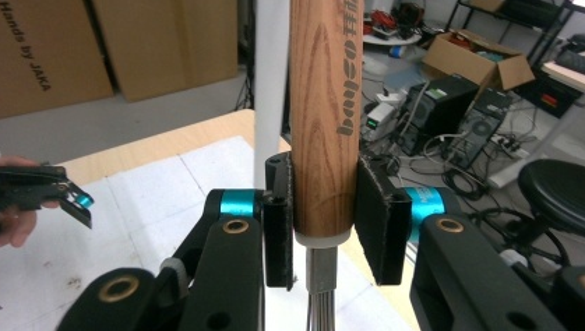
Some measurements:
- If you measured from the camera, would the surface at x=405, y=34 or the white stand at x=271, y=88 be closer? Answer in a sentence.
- The surface at x=405, y=34 and the white stand at x=271, y=88 differ in depth, and the closer of them is the white stand at x=271, y=88.
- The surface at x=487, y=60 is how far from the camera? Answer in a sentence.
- The surface at x=487, y=60 lies at roughly 2.02 m from the camera.
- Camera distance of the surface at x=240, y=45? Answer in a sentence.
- The distance between the camera and the surface at x=240, y=45 comes out to 2.13 m.
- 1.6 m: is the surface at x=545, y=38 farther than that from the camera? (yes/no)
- yes
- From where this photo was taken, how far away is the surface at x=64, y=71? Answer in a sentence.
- From the viewpoint of this photo, the surface at x=64, y=71 is 1.52 m away.
